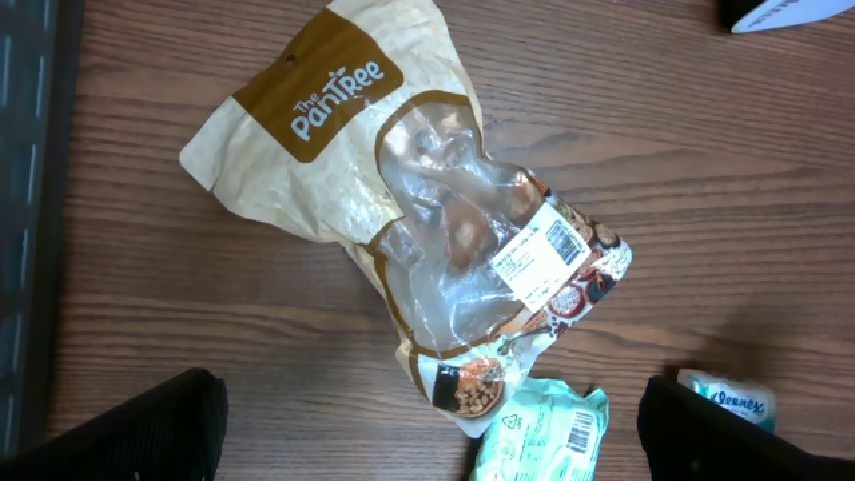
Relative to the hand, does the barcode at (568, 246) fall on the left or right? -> right
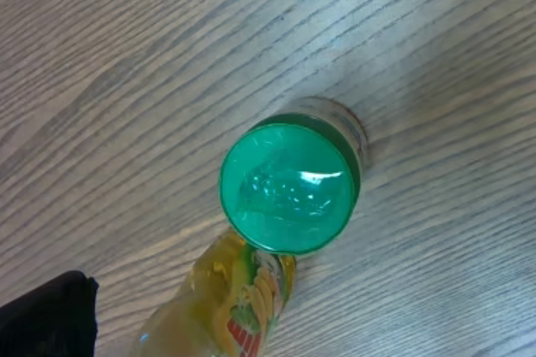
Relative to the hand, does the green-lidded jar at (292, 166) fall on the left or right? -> left
